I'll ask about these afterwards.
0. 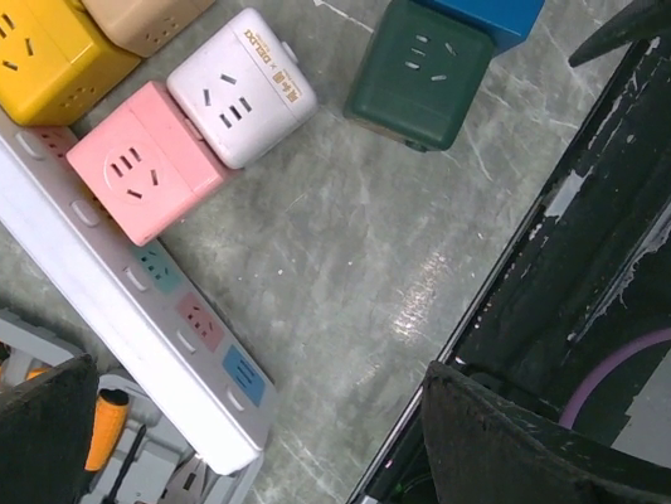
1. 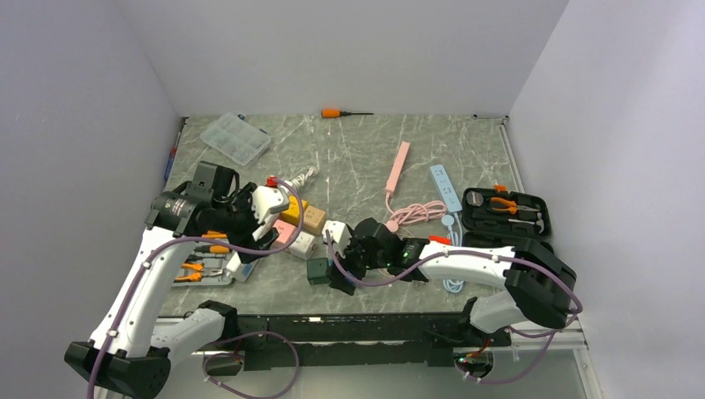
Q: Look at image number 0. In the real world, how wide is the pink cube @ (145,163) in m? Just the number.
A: 0.060
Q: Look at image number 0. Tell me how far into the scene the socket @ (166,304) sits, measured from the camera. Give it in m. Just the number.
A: 0.295
